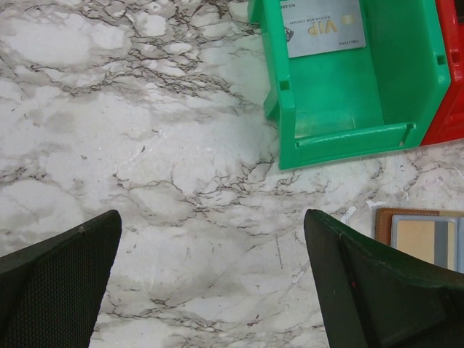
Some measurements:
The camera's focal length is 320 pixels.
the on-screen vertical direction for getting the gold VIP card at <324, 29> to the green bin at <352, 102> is down
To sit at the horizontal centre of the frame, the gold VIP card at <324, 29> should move left.
